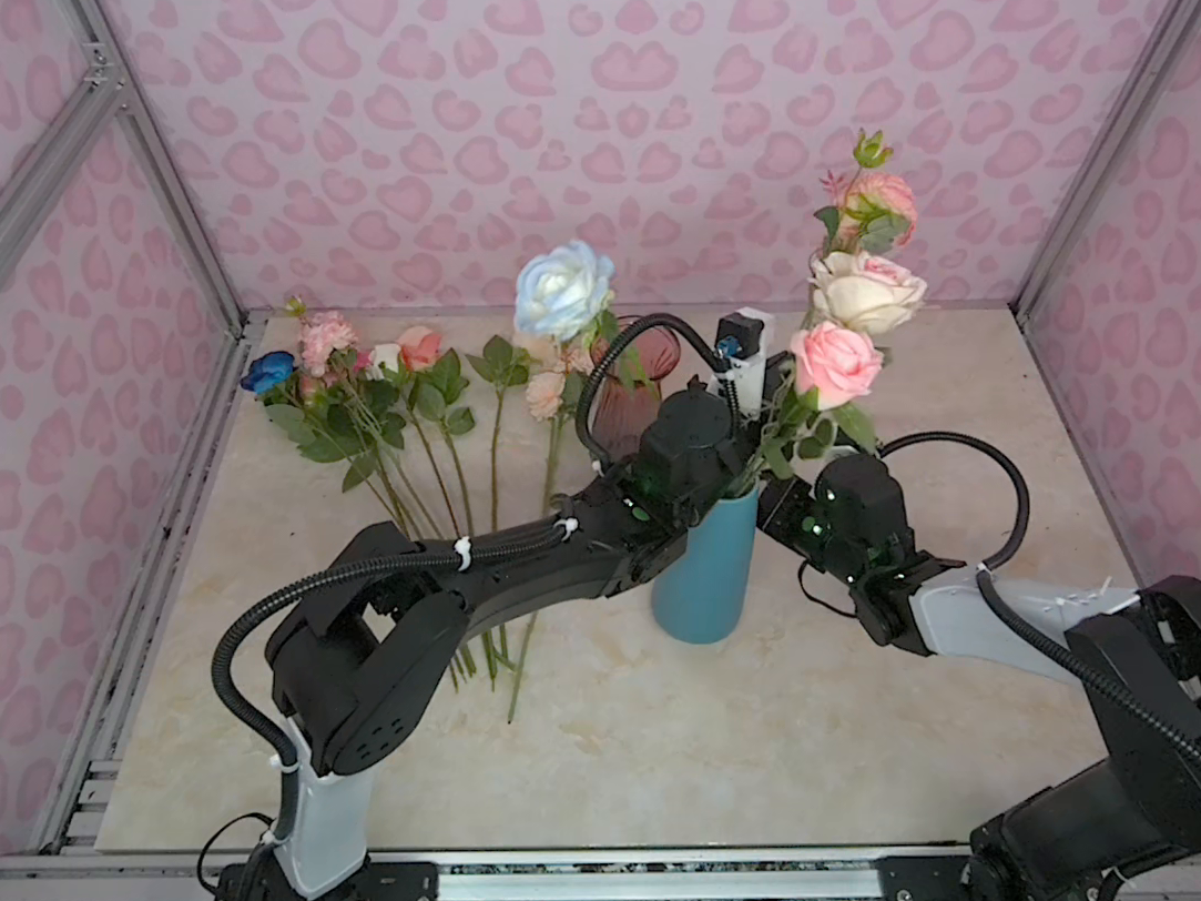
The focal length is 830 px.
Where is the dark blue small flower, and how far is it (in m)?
(272, 371), 1.073 m
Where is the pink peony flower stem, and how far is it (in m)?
(324, 334), 1.048 m
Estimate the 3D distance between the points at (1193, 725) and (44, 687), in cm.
98.1
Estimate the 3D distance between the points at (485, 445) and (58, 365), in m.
0.486
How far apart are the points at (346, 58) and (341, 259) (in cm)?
31.5
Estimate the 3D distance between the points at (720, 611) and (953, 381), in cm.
50.8
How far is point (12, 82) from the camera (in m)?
0.818
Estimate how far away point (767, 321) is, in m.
0.696
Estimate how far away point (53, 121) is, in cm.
87.0
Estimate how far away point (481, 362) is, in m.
1.134
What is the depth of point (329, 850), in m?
0.610
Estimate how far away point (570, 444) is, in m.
1.073
